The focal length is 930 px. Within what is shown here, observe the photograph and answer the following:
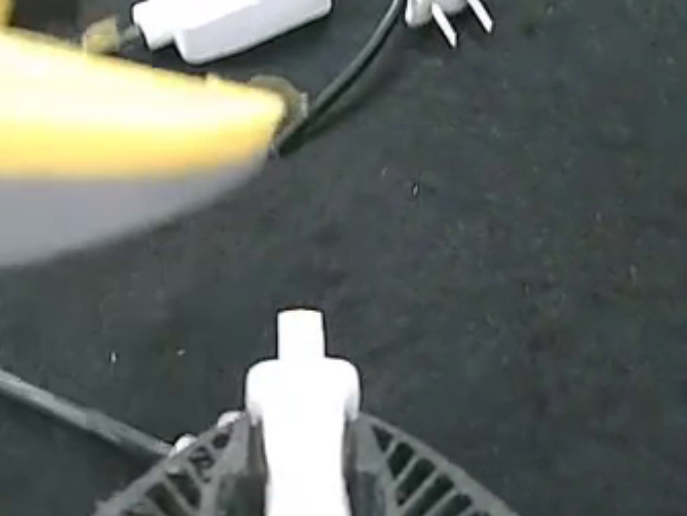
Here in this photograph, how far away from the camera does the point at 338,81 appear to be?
0.263 m

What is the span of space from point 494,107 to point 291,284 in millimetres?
82

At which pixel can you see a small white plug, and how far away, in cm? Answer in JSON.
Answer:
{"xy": [303, 504], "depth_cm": 11.8}

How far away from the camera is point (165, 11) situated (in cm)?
26.6

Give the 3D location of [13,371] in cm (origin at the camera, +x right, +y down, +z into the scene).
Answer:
(-8.1, 2.8, 23.1)

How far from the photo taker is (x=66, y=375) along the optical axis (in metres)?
0.232

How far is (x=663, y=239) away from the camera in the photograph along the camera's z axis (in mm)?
254

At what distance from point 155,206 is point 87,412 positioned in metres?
0.118

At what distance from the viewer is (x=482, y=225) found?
0.254 metres

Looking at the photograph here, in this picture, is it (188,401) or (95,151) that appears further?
(188,401)

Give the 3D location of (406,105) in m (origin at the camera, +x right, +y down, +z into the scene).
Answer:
(0.018, -0.044, 0.272)

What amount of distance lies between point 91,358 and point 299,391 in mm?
121

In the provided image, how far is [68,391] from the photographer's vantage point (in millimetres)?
230

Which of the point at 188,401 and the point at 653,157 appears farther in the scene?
the point at 653,157

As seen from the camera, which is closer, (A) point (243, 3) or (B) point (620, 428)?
(B) point (620, 428)

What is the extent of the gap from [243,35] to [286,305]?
0.271 ft

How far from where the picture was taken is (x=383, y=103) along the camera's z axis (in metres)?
0.273

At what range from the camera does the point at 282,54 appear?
0.279 metres
